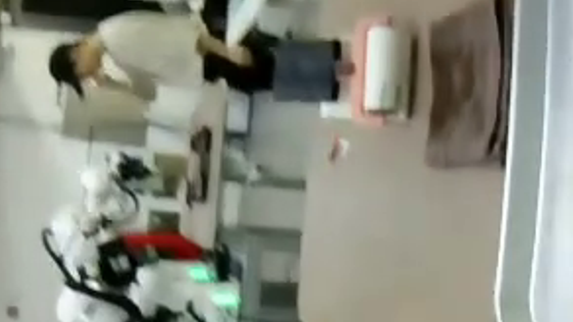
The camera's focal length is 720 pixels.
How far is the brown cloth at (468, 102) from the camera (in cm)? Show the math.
Actual size ≈ 16.8 cm
Edges: (467, 166), (470, 5)
Apparent size = sqrt((470 - 467)^2 + (166 - 5)^2) = 161 px
Depth = focal length * actual size / apparent size = 720 * 16.8 / 161 = 75.1 cm
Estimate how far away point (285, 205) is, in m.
4.108
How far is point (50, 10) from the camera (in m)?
6.102
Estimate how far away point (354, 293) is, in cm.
101.4
